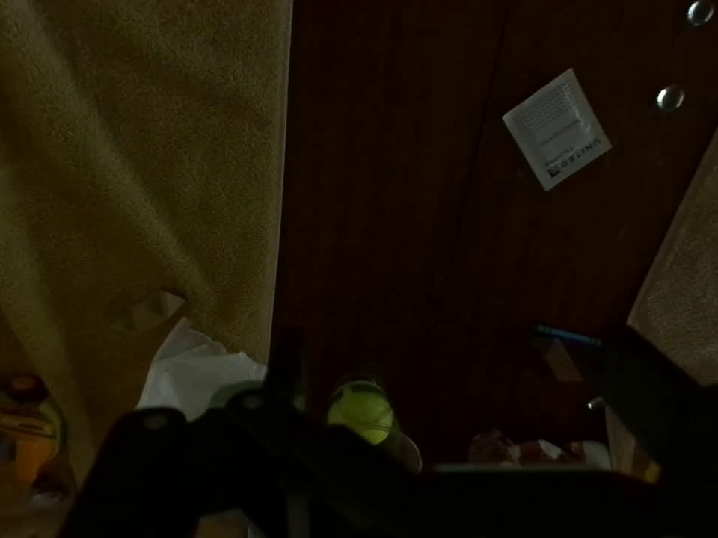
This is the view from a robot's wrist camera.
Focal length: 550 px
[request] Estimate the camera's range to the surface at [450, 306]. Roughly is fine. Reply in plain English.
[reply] Looks like 534 mm.
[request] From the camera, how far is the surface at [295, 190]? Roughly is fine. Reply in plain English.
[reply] Depth: 469 mm.
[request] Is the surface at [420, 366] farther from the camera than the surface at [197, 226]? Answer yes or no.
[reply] Yes
